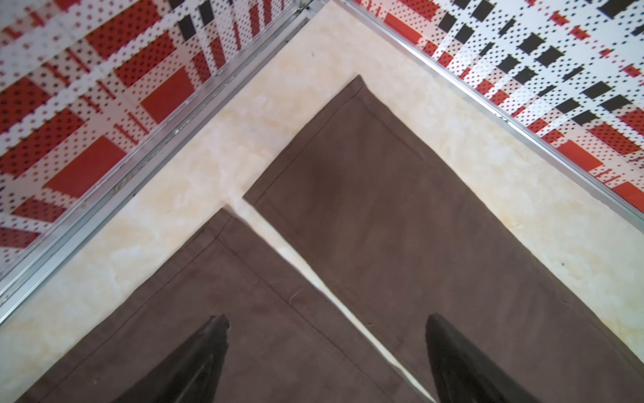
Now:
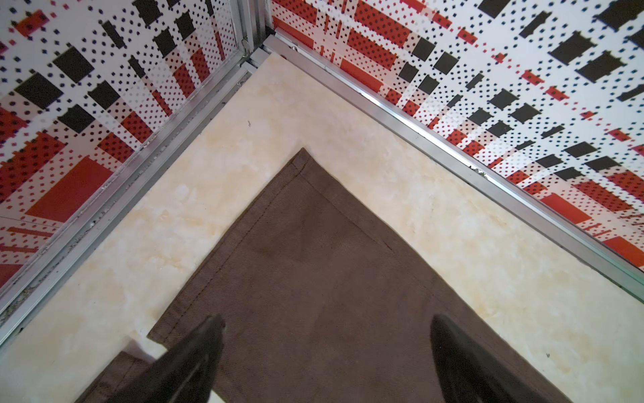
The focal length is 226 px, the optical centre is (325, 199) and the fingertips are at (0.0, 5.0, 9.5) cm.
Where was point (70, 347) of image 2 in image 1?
[181, 202]
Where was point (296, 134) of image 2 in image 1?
[351, 66]
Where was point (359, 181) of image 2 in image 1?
[403, 109]
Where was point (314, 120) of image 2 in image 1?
[366, 57]
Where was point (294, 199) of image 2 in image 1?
[352, 115]
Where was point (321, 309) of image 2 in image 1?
[375, 199]
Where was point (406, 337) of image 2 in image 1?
[444, 231]
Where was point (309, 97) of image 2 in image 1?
[361, 38]
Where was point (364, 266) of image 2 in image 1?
[409, 173]
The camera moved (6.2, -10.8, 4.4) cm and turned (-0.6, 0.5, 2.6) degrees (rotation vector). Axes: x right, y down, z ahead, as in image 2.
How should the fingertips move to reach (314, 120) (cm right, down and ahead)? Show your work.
Same point in image 1: (366, 57)
Lens distortion: small, but non-square pixels can throw off triangulation
Depth ≈ 28.7 cm
Right of the camera ≈ -1.4 cm
Down from the camera ≈ -9.4 cm
Offset = (right, down, depth) − fingertips = (-1.4, -9.4, 28.7) − (0.0, 5.0, 9.5) = (-1.4, -14.4, 19.2) cm
If I closed now, would that point be between the fingertips? no
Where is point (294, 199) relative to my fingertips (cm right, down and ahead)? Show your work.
Same point in image 1: (352, 115)
Lens distortion: small, but non-square pixels can throw off triangulation
Depth ≈ 25.3 cm
Right of the camera = (x − centre x) × depth / focal length = (294 − 325) × 25.3 / 226 = -3.5 cm
Down from the camera = (y − centre y) × depth / focal length = (199 − 199) × 25.3 / 226 = 0.0 cm
Offset = (right, down, depth) − fingertips = (-3.5, 0.0, 25.3) − (0.0, 5.0, 9.5) = (-3.5, -5.0, 15.8) cm
If I closed now, would that point be between the fingertips? no
